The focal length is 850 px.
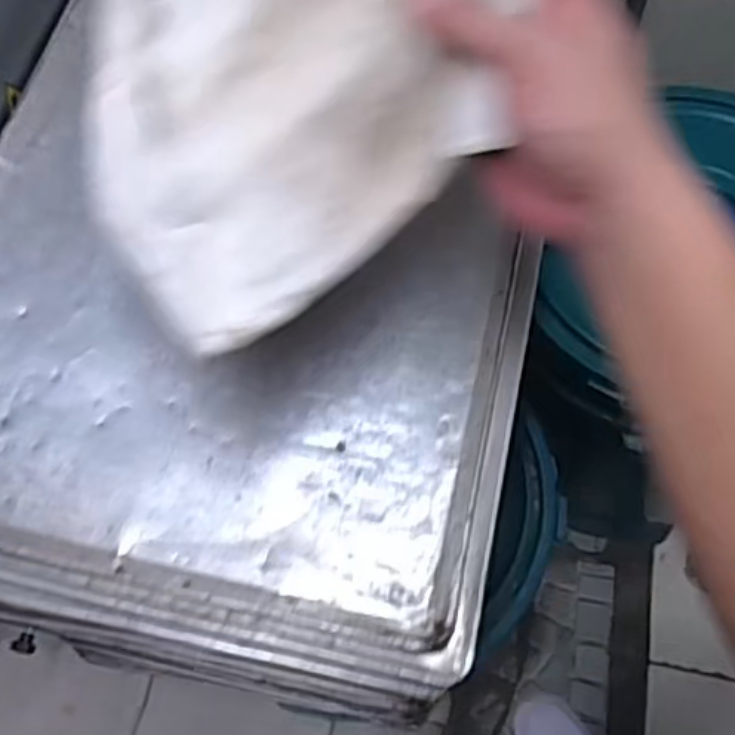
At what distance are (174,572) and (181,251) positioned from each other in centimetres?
16.5

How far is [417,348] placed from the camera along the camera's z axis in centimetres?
48.6

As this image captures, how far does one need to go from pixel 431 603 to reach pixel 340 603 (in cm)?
4.5

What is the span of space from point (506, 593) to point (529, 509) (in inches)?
3.83

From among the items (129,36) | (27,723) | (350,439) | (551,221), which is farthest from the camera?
(27,723)

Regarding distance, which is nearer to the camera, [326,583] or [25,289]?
[326,583]

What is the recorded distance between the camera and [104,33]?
39.7cm

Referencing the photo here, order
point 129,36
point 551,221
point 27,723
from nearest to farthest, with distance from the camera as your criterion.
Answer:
1. point 551,221
2. point 129,36
3. point 27,723

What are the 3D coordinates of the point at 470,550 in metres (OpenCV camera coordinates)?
(0.053, 0.093, 0.436)

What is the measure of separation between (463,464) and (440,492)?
19 millimetres

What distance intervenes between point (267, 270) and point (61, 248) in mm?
193

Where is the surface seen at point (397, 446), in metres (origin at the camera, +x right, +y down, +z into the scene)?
(0.017, 0.042, 0.460)

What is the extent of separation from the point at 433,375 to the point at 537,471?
53.6 cm

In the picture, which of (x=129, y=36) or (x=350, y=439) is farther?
(x=350, y=439)

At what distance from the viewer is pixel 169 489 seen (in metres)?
0.450

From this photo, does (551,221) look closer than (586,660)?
Yes

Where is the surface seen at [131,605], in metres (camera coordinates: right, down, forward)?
(-0.115, 0.115, 0.425)

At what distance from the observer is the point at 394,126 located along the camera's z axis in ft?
1.191

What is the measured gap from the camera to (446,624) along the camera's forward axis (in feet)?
1.371

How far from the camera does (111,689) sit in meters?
1.384

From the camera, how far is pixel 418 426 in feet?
1.523

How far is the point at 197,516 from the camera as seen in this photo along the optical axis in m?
0.444

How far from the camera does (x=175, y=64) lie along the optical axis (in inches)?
15.98
